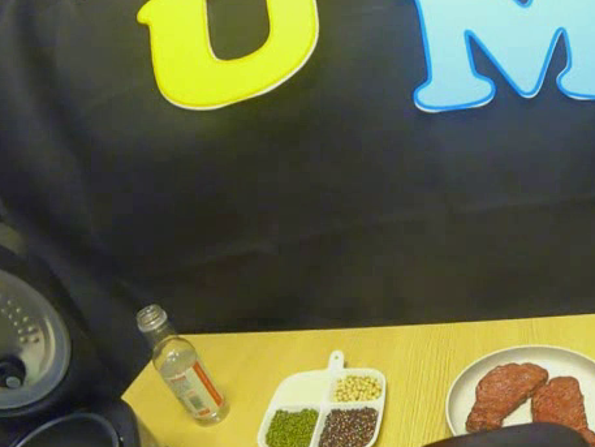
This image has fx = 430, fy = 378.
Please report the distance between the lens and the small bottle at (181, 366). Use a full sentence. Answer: The distance between the camera and the small bottle at (181, 366) comes out to 53.8 cm.
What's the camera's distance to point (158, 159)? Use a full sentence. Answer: From the viewpoint of this photo, point (158, 159) is 80.1 cm away.
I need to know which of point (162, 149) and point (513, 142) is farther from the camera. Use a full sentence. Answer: Checking point (162, 149) against point (513, 142), the farther from the camera turns out to be point (162, 149).
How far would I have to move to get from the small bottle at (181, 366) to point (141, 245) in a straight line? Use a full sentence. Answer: The distance of the small bottle at (181, 366) from point (141, 245) is about 40.7 cm.
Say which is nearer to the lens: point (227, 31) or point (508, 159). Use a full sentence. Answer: Of point (227, 31) and point (508, 159), nearest the camera position is point (508, 159).
